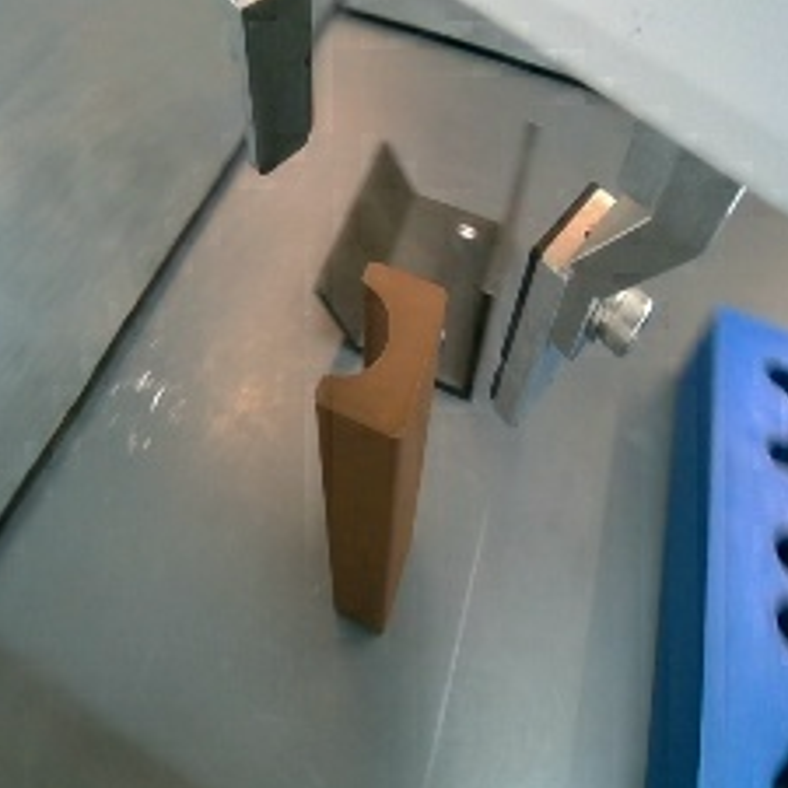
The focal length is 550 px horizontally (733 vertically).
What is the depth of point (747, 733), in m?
0.21
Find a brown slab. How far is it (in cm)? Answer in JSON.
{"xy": [372, 425], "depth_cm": 16.3}
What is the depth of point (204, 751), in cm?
25.8
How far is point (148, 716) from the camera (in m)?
0.27
